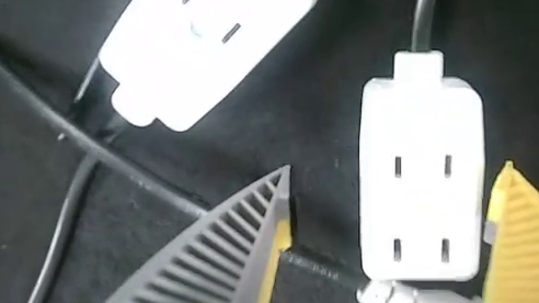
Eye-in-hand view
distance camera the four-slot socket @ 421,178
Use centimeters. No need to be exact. ~11 cm
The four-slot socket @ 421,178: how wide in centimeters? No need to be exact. ~3 cm
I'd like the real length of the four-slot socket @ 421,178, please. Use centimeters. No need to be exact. ~5 cm
